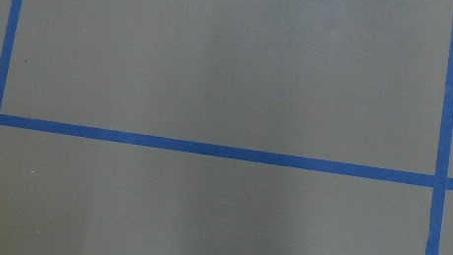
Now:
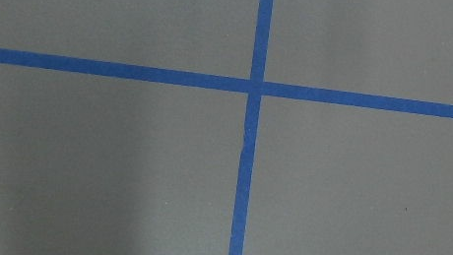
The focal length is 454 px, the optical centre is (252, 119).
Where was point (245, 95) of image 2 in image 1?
[431, 189]
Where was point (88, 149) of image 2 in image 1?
[295, 231]
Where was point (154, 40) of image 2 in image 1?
[351, 141]
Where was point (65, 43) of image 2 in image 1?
[279, 143]
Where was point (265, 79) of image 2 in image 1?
[448, 175]
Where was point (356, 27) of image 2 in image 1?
out of view
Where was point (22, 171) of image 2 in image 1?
[243, 247]
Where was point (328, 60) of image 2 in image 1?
out of view
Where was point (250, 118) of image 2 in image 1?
[435, 210]
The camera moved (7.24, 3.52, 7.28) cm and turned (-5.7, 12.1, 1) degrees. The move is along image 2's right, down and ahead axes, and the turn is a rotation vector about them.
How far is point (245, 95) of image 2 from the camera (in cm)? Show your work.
Match in image 1: (431, 189)
Lens distortion: small
With the camera's turn undone = (431, 189) rotated by (5.7, -12.1, -1) degrees = (327, 138)
Shift in x = 327 - 245 = 82 px
Pixels from centre = 327 - 252 = 75 px
Depth = (focal length × move right - pixels from centre × move ahead) / shift = (454 × 7.24 - 75 × 7.28) / 82 = (3286.96 - 546) / 82 = 2740.96 / 82 = 33.4 cm
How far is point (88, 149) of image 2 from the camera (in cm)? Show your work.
Match in image 1: (295, 231)
Lens distortion: small
With the camera's turn undone = (295, 231) rotated by (5.7, -12.1, -1) degrees = (200, 184)
Shift in x = 200 - 88 = 112 px
Pixels from centre = 200 - 252 = -52 px
Depth = (focal length × move right - pixels from centre × move ahead) / shift = (454 × 7.24 - (-52) × 7.28) / 112 = (3286.96 - (-378.56)) / 112 = 3665.52 / 112 = 32.7 cm
